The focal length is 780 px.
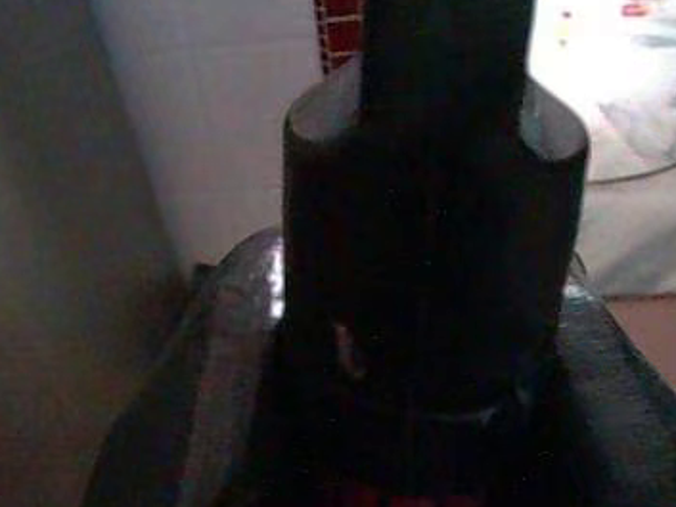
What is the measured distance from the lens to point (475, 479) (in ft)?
0.23

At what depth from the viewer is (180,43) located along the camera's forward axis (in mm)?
1051

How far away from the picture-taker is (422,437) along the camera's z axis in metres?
0.07

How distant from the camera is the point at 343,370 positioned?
0.212 feet

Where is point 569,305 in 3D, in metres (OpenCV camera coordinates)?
(0.022, 0.005, 0.075)

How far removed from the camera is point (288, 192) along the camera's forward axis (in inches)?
2.49

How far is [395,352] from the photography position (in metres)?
0.06

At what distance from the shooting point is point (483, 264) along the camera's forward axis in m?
0.06

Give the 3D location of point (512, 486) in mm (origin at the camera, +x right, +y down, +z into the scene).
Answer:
(16, 21, 72)

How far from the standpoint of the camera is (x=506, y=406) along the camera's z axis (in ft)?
0.22

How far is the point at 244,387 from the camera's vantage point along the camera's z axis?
0.07 m

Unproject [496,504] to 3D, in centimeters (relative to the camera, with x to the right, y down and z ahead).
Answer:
(1.5, 2.3, 7.3)
